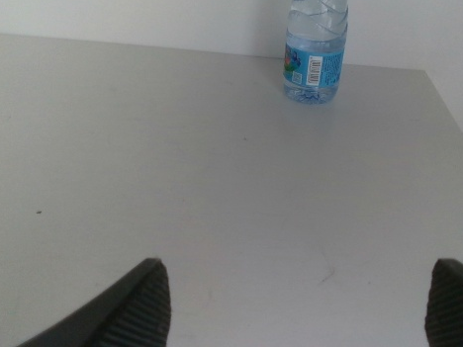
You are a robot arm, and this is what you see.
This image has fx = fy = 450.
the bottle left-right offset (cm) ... 3.5 to the right
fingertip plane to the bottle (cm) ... 39.3
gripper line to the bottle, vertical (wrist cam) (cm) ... 6.0 up
